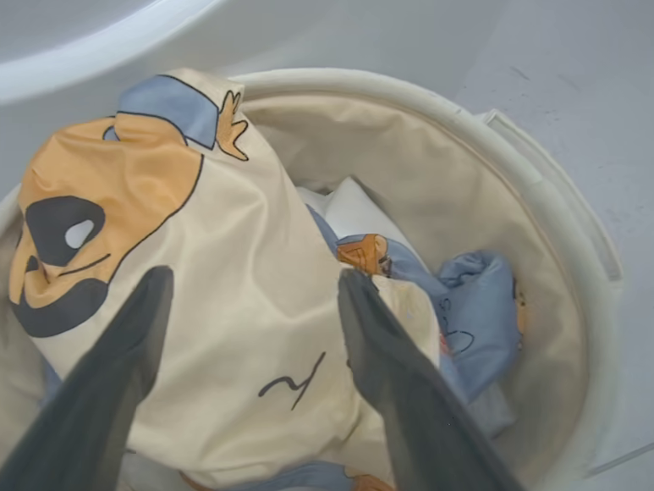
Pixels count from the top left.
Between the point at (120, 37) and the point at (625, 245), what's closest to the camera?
the point at (120, 37)

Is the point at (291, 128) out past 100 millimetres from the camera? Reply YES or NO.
YES

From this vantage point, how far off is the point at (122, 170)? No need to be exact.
about 185 millimetres

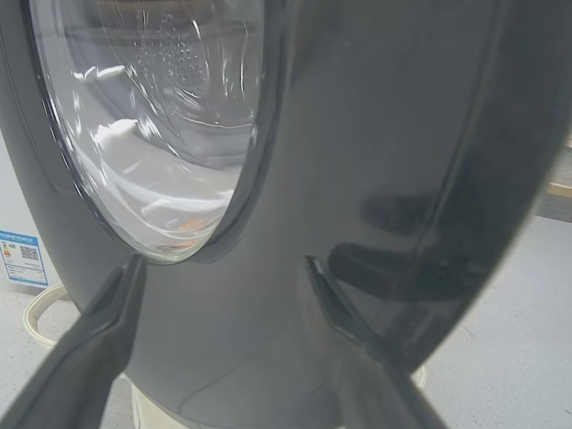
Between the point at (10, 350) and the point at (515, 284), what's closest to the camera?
the point at (10, 350)

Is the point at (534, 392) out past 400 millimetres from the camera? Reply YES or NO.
YES

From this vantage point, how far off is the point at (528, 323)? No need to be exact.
about 876 millimetres

